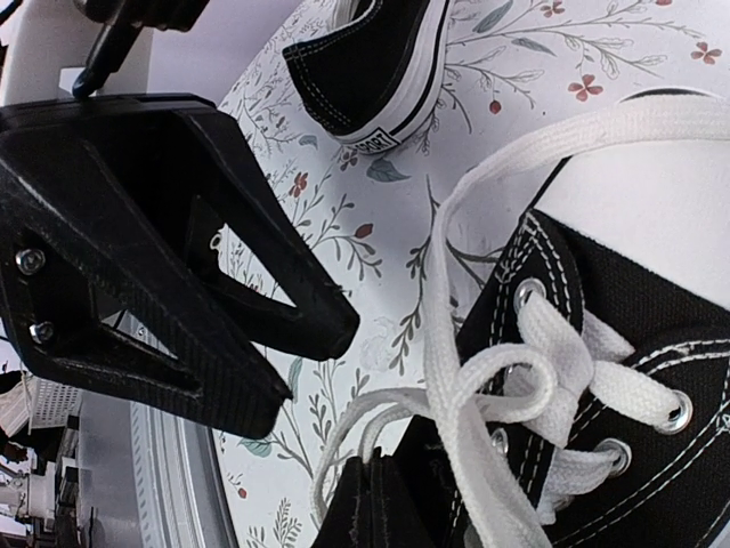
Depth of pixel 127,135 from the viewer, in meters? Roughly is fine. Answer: 0.09 m
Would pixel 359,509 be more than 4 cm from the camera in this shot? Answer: Yep
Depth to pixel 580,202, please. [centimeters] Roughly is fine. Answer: 8 cm
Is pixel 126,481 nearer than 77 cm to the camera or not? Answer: Yep
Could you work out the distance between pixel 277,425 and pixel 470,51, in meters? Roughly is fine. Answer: 0.22 m
